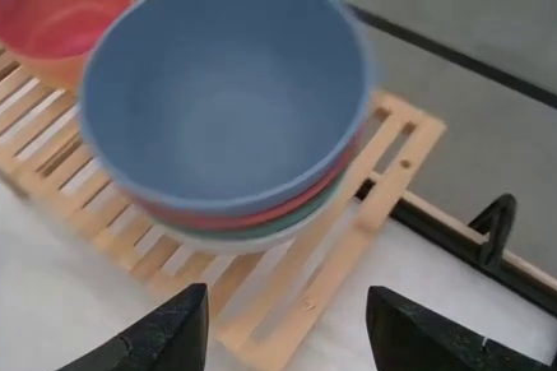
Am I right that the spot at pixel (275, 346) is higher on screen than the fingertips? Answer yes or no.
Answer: No.
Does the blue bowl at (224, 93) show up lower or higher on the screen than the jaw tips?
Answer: Higher.
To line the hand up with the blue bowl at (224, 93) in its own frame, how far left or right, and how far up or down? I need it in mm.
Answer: 28 mm left / 45 mm up.
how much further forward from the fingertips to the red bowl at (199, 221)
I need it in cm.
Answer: 9.3 cm.
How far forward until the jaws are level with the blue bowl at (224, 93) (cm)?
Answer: 18.7 cm.
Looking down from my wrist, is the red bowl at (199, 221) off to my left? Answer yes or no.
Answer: Yes.
